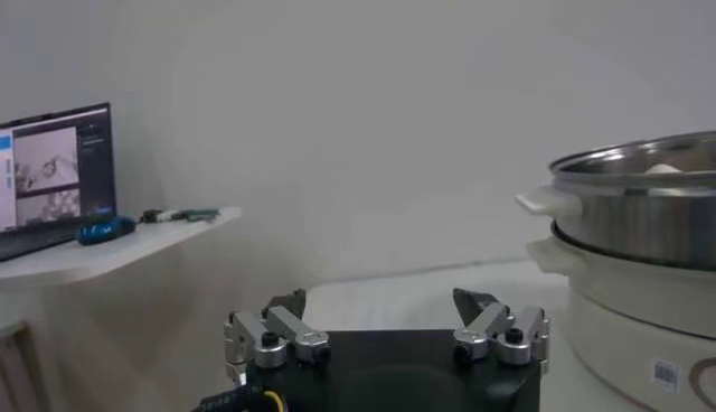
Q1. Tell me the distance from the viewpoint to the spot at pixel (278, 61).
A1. 76.7 cm.

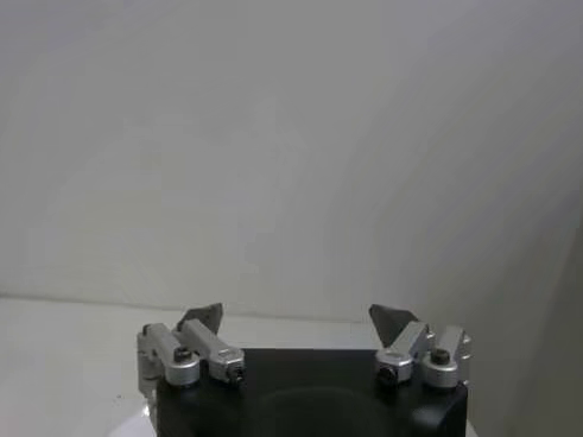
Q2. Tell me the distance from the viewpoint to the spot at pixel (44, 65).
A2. 52.5 cm.

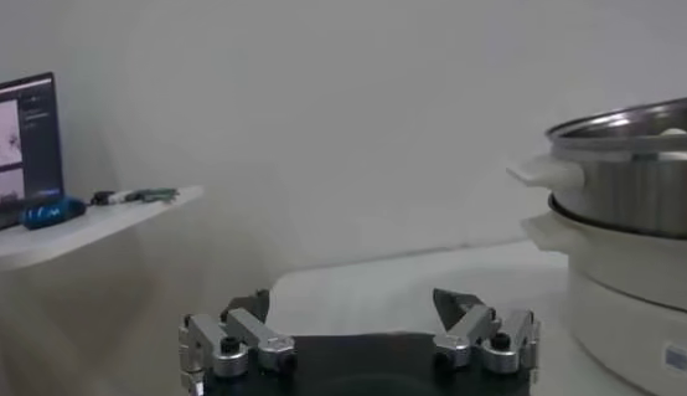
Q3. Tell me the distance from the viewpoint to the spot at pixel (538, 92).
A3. 70.6 cm.

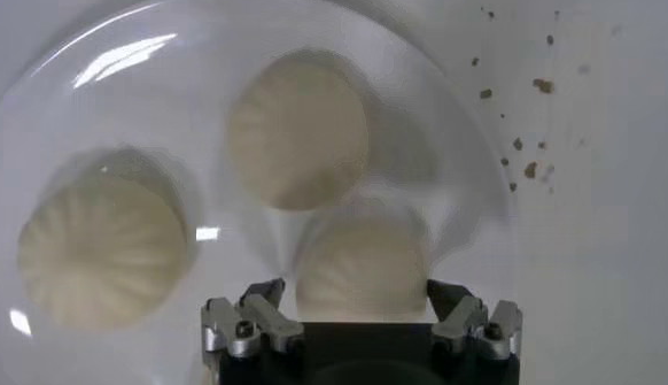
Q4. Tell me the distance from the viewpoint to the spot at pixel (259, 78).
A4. 21.6 cm.

